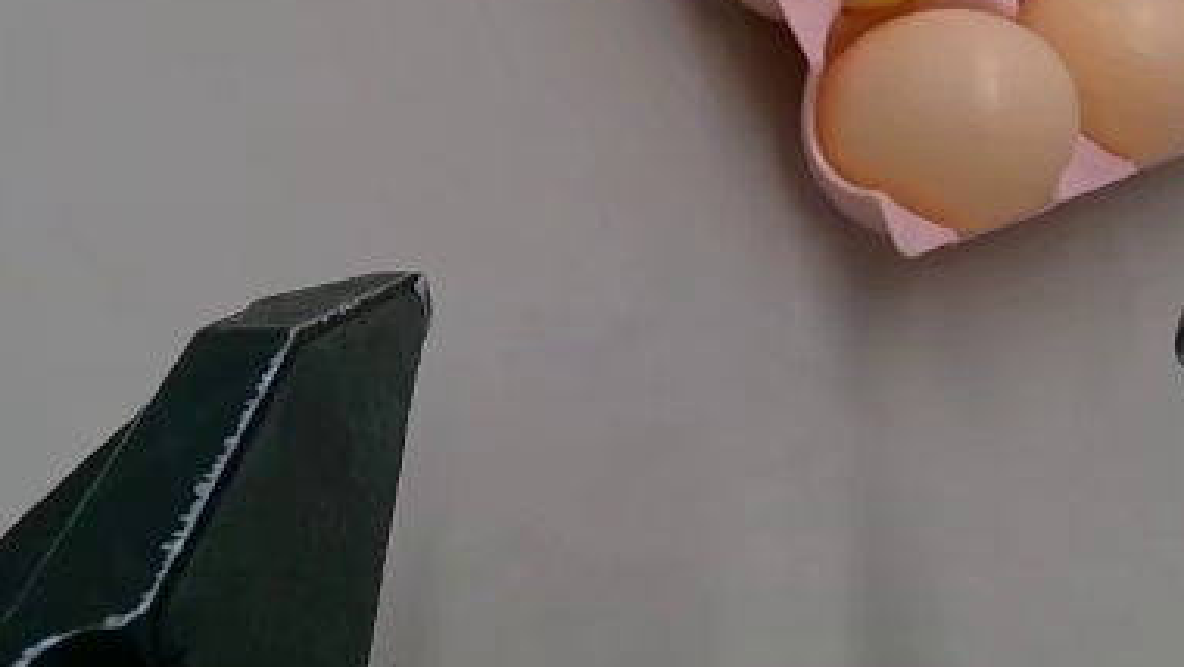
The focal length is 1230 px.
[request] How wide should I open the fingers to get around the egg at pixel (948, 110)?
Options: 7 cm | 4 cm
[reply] 4 cm
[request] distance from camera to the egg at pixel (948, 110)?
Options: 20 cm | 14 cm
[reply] 20 cm
